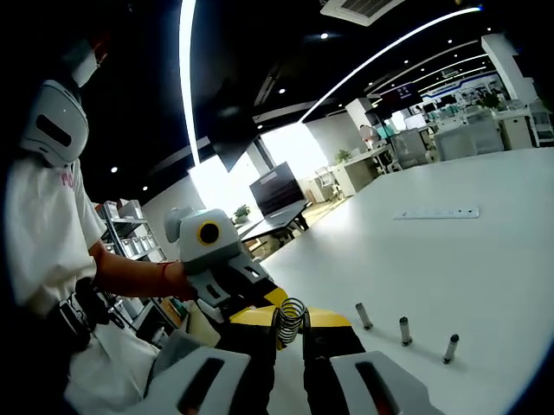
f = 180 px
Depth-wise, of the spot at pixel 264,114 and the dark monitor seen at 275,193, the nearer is the dark monitor seen at 275,193.
